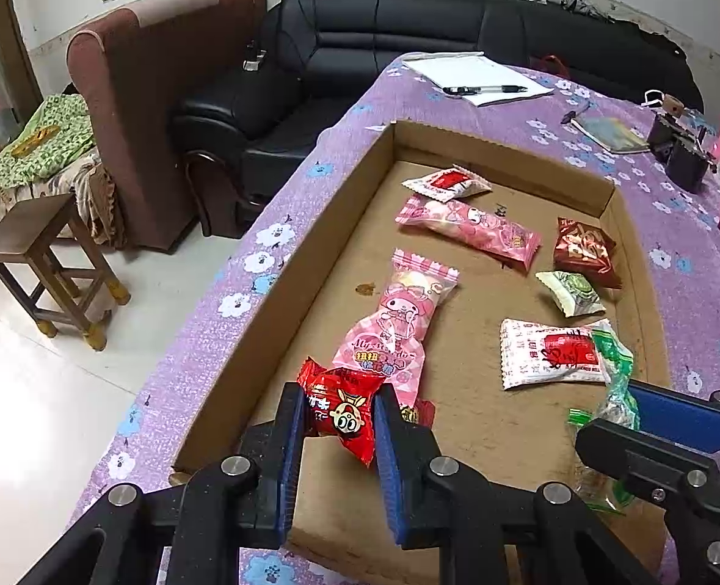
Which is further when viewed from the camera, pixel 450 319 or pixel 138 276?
pixel 138 276

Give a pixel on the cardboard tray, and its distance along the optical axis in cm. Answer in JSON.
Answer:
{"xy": [631, 294], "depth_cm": 20.0}

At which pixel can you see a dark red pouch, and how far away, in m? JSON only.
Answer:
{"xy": [584, 250], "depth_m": 0.221}

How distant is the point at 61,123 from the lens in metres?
1.470

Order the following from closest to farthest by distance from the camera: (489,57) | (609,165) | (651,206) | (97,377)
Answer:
(651,206)
(609,165)
(97,377)
(489,57)

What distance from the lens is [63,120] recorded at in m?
1.480

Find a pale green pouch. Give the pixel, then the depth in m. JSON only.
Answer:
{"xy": [574, 293], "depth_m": 0.192}

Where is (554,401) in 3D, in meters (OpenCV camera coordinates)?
(0.103, 0.057, 0.173)

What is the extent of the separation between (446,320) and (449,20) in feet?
4.520

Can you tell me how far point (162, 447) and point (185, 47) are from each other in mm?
1324

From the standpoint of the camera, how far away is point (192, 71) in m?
1.054

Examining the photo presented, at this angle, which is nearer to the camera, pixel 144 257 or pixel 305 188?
pixel 305 188

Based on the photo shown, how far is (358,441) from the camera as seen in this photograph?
0.374 ft

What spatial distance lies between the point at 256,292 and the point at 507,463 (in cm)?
16.6

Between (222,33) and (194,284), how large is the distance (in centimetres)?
99.0

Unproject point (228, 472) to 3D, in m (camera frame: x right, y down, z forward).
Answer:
(-0.029, 0.040, 0.073)

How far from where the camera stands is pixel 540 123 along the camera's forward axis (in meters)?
0.406

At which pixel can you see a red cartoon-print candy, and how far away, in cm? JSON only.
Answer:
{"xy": [341, 413], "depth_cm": 11.6}

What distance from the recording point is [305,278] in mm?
201

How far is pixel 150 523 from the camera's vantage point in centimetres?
5.9

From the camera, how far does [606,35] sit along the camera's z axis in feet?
3.169
